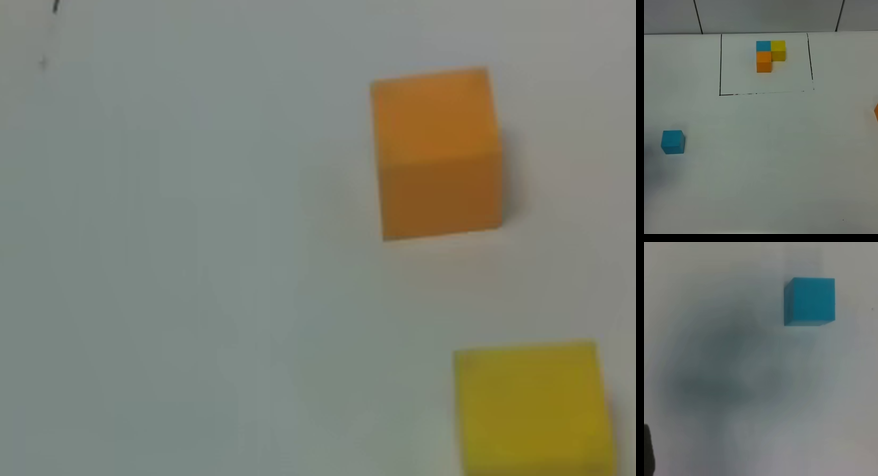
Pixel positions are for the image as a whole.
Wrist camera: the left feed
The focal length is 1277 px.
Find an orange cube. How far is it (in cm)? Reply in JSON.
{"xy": [435, 149], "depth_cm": 42.9}
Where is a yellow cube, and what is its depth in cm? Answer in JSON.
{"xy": [532, 434], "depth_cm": 35.8}
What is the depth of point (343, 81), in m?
0.513
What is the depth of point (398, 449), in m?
0.406
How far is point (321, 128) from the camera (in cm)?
49.9
